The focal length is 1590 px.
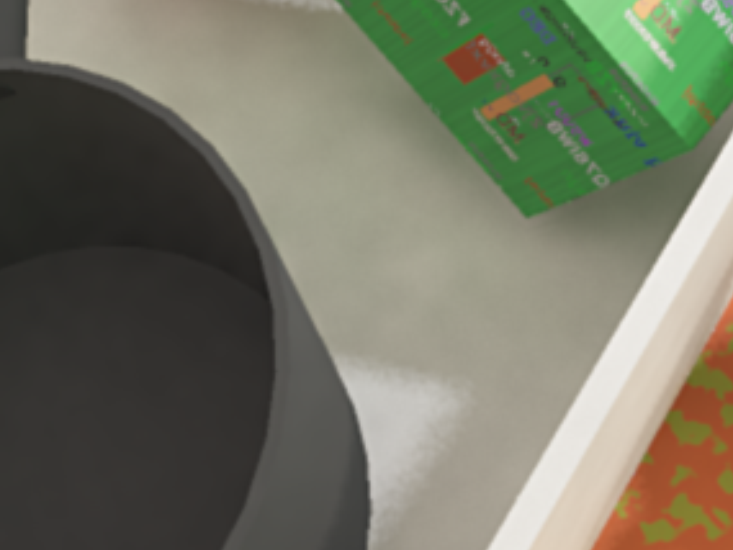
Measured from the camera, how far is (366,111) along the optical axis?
1.662 feet

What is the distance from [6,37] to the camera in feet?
1.24

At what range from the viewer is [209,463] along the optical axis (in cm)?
41.6

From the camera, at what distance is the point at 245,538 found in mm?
308

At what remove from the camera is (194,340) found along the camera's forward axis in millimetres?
432

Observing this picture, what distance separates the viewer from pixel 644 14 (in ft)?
1.36

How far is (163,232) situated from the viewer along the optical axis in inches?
17.06

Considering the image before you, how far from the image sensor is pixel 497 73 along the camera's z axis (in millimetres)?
439
